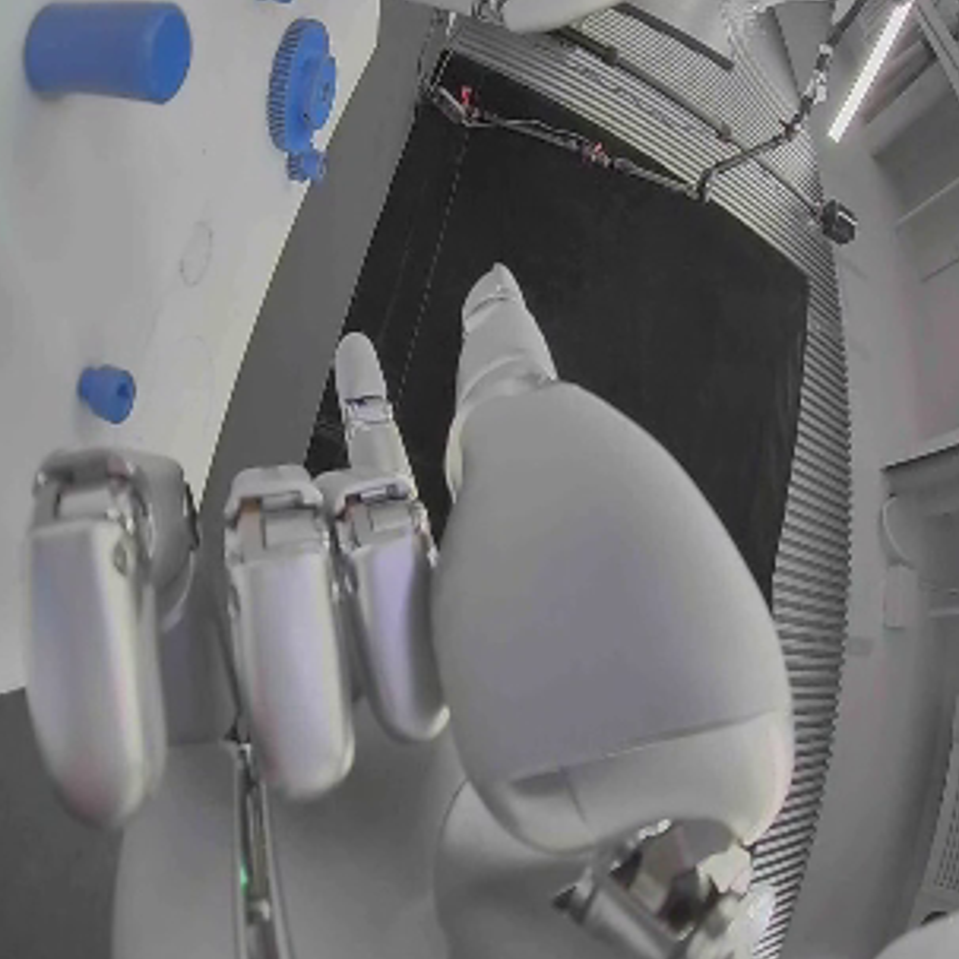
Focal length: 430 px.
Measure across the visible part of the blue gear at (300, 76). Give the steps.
True span ≈ 7.6 cm
Edge pixels: (300, 20), (300, 178)
Apparent span = 178 - 20 = 158 px
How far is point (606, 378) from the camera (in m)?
1.001
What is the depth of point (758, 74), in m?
1.804
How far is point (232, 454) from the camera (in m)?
0.264
